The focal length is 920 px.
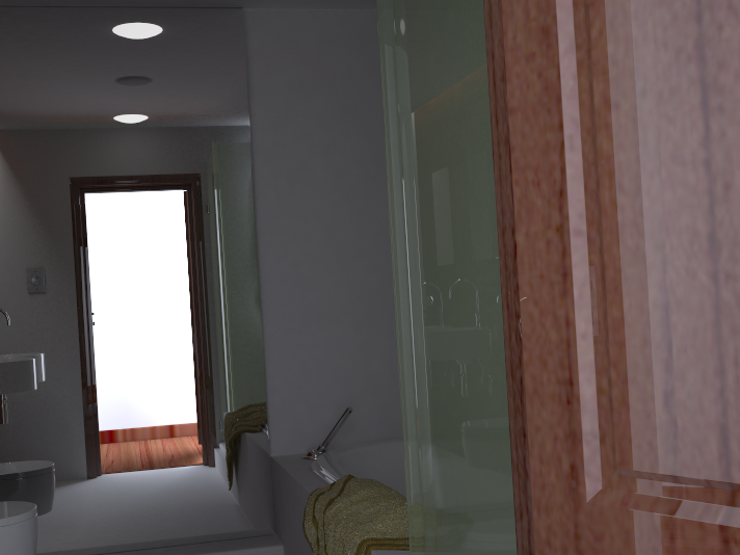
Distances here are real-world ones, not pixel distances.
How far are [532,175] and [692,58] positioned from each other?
24 centimetres

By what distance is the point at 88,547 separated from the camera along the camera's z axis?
11.7ft

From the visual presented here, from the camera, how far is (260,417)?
12.4 feet

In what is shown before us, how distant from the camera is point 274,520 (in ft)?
12.4

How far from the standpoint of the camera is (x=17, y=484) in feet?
11.5

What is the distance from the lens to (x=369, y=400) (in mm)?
3930

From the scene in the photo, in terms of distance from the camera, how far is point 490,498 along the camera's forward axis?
5.62 feet

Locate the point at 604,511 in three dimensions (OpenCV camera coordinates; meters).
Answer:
(0.28, 0.28, 1.11)

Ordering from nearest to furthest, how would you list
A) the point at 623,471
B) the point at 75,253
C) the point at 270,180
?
the point at 623,471
the point at 75,253
the point at 270,180

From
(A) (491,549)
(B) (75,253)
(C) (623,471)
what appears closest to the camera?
(C) (623,471)

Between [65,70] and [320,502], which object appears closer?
[320,502]

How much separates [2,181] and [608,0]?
9.82 ft

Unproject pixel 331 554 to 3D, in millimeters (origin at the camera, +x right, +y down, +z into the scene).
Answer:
(-111, 787, 2600)

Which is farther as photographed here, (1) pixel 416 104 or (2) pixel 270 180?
(2) pixel 270 180

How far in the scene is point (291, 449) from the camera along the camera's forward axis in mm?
3831

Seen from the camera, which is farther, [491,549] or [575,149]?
[491,549]

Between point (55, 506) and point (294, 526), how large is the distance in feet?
3.22

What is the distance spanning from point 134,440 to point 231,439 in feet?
1.28

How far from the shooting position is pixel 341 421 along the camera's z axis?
3.65m

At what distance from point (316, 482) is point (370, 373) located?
81cm

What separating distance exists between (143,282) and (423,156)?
2.01 meters

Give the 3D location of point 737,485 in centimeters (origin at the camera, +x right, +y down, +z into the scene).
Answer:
(38, 22, 99)

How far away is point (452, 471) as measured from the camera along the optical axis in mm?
1896
